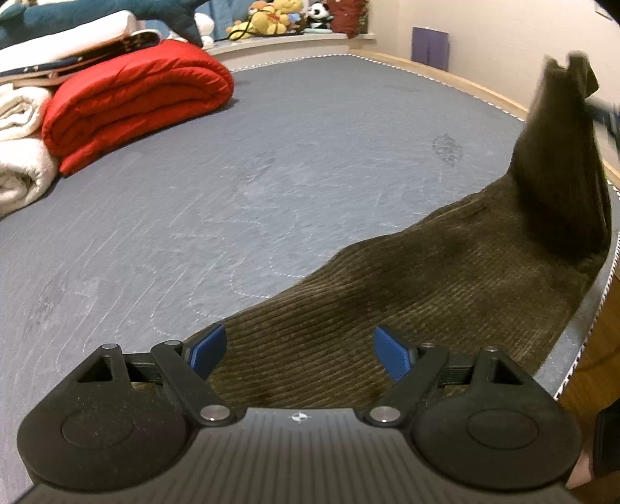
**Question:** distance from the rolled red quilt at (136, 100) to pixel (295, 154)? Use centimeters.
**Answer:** 49.0 cm

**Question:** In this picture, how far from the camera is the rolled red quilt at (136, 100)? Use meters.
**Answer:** 0.585 m

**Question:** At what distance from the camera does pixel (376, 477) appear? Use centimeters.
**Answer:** 4.1 cm

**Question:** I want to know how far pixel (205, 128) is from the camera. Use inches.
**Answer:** 26.0 in

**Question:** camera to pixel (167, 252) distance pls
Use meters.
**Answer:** 0.366 m

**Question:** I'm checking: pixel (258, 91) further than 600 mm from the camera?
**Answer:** yes

